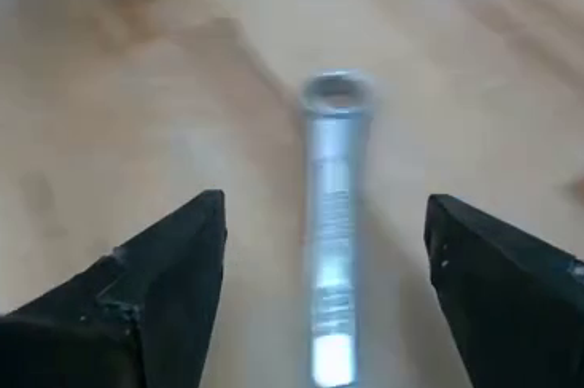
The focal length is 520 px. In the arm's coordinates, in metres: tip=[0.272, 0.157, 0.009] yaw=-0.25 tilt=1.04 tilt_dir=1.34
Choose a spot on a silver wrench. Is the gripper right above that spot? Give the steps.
Silver wrench: pixel (330, 236)
Going straight down, the gripper lands at: (321, 256)
Error right in the picture ≈ 0.003 m
Error up in the picture ≈ 0.006 m
Picture right, in the arm's axes = (cos(yaw), sin(yaw)) = (cos(-0.25), sin(-0.25)) = (0.969, -0.247)
Picture up, in the arm's axes = (-sin(yaw), cos(yaw)) = (0.247, 0.969)
Move = error right × picture right + error up × picture up = 0.003 × (0.969, -0.247) + 0.006 × (0.247, 0.969) = (0.004, 0.005) m
Goal = tip + move = (0.272, 0.157) + (0.004, 0.005) = (0.276, 0.162) m
Length of the move = √(0.004² + 0.005²) = 0.006 m
Lined up (within 0.02 m)? 0.006 < 0.02, so yes
